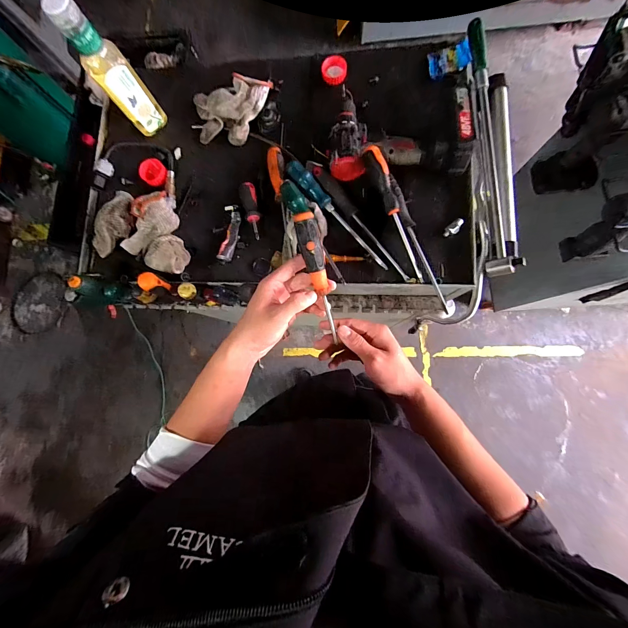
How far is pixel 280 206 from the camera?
0.518 m

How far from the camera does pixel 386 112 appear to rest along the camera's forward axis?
0.513 meters

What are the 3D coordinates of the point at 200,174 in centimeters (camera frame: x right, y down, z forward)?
(-22.1, -27.1, 56.6)

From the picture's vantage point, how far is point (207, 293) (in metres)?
0.511

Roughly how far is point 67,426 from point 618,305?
283.0 centimetres

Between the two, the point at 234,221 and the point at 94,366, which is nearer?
the point at 234,221

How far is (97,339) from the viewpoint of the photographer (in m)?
1.541

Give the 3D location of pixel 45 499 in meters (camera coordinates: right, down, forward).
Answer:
(-1.366, 0.944, 1.478)

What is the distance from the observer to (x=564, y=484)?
53.59 inches

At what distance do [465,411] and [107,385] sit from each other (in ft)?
6.138

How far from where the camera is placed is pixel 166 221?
49.7 cm

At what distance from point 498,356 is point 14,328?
8.570 ft

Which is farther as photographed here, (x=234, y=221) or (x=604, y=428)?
(x=604, y=428)

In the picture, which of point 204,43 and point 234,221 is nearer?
point 234,221

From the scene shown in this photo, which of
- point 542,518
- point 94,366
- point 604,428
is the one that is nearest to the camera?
point 542,518

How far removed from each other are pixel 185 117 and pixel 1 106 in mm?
1424

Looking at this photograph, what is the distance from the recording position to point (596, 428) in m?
1.330

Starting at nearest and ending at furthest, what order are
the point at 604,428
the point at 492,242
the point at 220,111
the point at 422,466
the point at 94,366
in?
the point at 422,466
the point at 492,242
the point at 220,111
the point at 604,428
the point at 94,366

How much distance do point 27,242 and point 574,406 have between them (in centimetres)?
299.7

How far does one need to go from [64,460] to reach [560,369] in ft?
8.293

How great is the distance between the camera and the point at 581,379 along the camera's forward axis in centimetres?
136.7

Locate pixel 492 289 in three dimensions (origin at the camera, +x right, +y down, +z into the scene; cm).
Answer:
(77.1, -10.6, 125.1)

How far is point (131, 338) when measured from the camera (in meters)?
1.573
